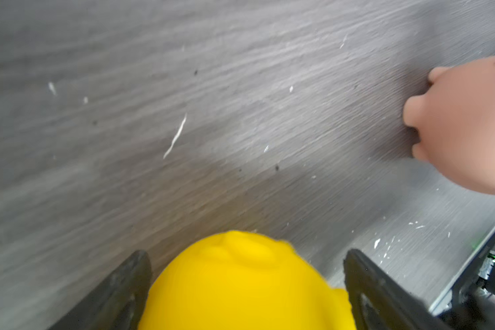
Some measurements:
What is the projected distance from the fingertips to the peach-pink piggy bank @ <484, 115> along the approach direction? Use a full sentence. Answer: The peach-pink piggy bank @ <484, 115> lies ahead of the gripper tips, along the gripper axis, by 91 millimetres.
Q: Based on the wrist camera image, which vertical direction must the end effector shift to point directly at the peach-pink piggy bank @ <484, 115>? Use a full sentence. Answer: To line up on the peach-pink piggy bank @ <484, 115>, the camera view shows the gripper should go up.
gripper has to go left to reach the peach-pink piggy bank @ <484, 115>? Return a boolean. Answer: False
